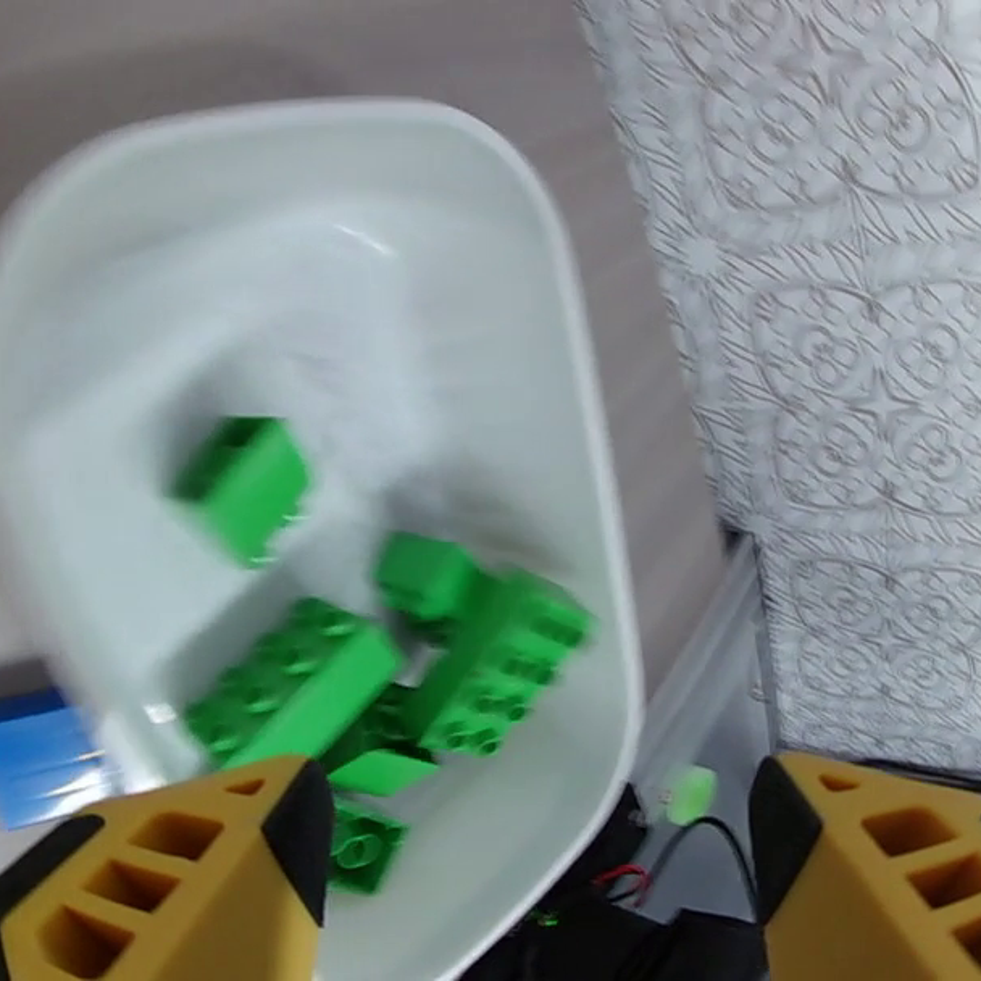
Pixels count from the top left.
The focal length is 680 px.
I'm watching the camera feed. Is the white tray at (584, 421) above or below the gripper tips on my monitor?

Above

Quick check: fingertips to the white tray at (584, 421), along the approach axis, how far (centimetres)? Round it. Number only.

12

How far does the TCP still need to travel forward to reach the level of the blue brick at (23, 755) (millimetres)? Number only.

23

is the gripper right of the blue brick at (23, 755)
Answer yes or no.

Yes

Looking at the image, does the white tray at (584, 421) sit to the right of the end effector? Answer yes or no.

Yes

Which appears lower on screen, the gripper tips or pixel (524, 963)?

Pixel (524, 963)

